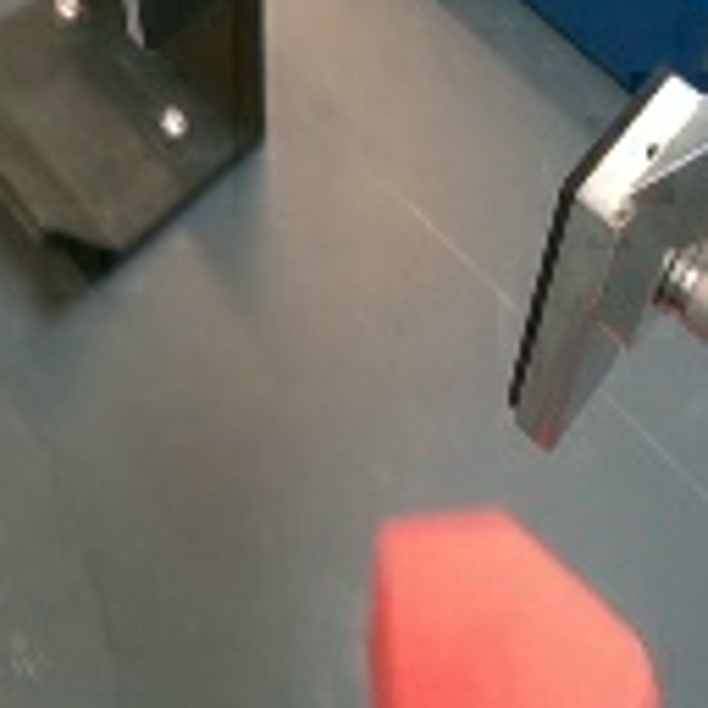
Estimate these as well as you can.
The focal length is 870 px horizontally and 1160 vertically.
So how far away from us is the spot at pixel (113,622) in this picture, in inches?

10.5 inches

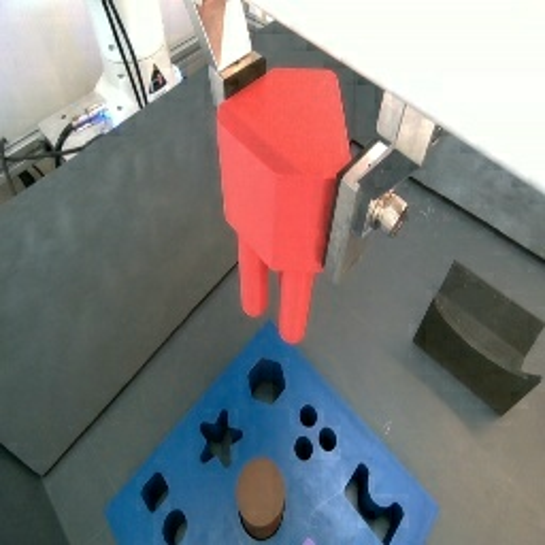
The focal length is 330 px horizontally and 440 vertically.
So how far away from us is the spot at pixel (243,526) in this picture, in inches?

12.1 inches

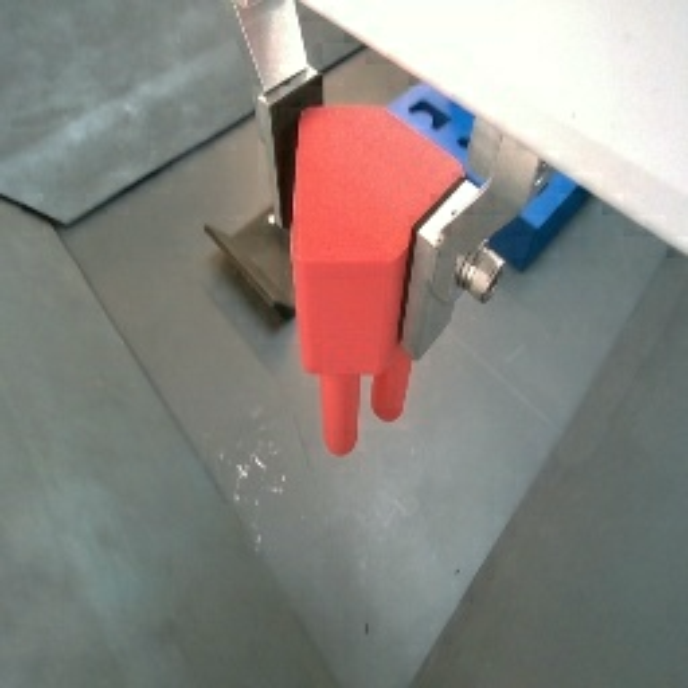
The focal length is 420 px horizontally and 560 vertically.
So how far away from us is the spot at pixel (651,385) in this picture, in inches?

13.4 inches

